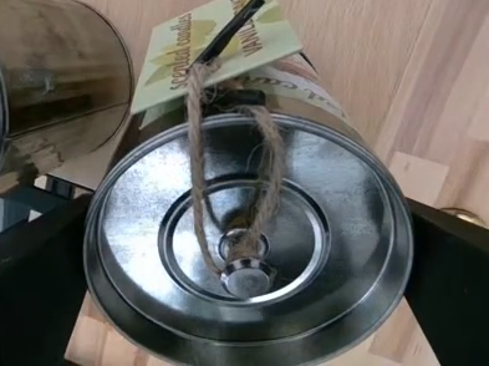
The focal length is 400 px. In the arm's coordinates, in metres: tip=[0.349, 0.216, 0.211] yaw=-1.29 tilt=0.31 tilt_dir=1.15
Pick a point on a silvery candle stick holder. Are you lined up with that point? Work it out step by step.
Silvery candle stick holder: pixel (248, 243)
Where the gripper would land: (243, 216)
Gap right in the picture ≈ 0.005 m
Gap up in the picture ≈ 0.003 m
Picture right, in the arm's axes = (cos(yaw), sin(yaw)) = (cos(-1.29), sin(-1.29)) = (0.277, -0.961)
Picture up, in the arm's axes = (-sin(yaw), cos(yaw)) = (0.961, 0.277)
Move = gap right × picture right + gap up × picture up = 0.005 × (0.277, -0.961) + 0.003 × (0.961, 0.277) = (0.004, -0.004) m
New position = tip + move = (0.349, 0.216) + (0.004, -0.004) = (0.353, 0.212) m
Distance to move = √(0.004² + (-0.004)²) = 0.006 m
Lined up (within 0.02 m)? 0.006 < 0.02, so yes
